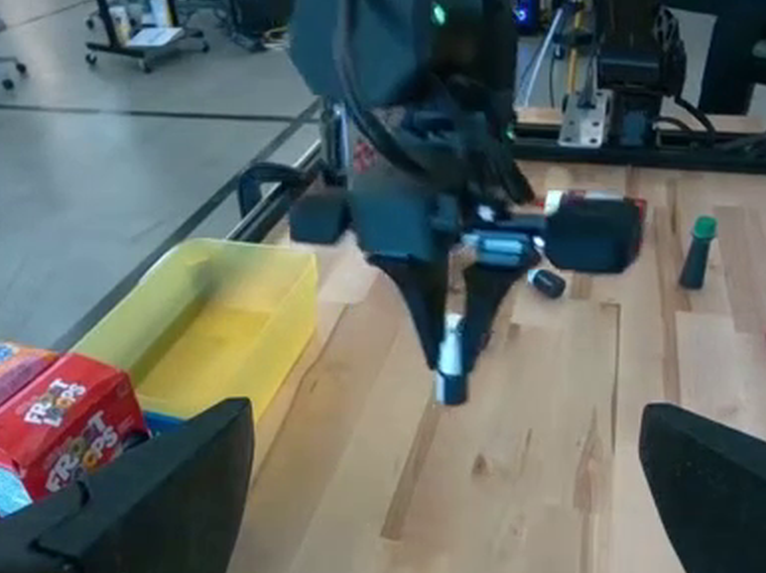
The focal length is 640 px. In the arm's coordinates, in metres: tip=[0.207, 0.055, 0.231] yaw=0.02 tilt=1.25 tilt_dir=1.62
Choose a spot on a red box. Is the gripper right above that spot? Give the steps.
Red box: pixel (60, 429)
Going straight down, the gripper lands: below the image
Gap right in the image ≈ -0.179 m
Gap up in the image ≈ 0.130 m
Image right, in the arm's axes = (cos(yaw), sin(yaw)) = (cos(0.02), sin(0.02)) = (1.000, 0.020)
Image up, in the arm's axes = (-sin(yaw), cos(yaw)) = (-0.020, 1.000)
Move = gap right × image right + gap up × image up = -0.179 × (1.000, 0.020) + 0.130 × (-0.020, 1.000) = (-0.182, 0.126) m
New position = tip + move = (0.207, 0.055) + (-0.182, 0.126) = (0.025, 0.181) m
Length of the move = √((-0.182)² + 0.126²) = 0.221 m
Lined up (within 0.02 m)? 0.221 ≥ 0.02, so no
